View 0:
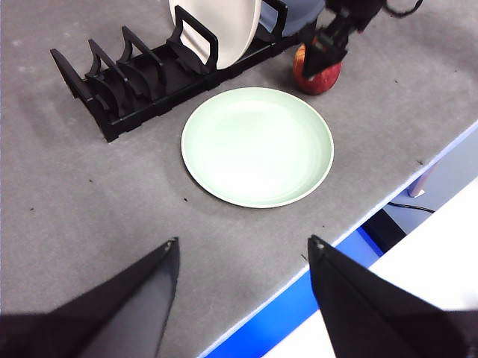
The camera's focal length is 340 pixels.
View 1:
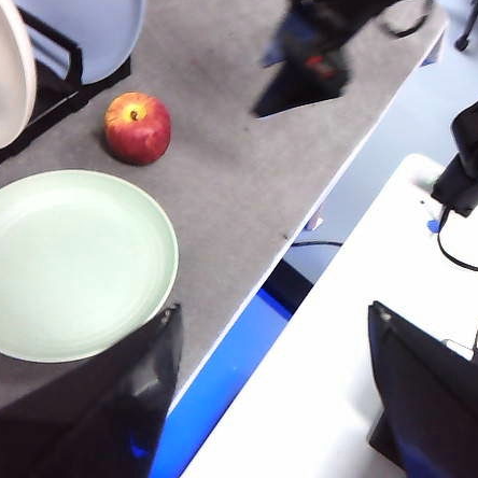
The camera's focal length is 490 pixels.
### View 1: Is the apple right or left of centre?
Left

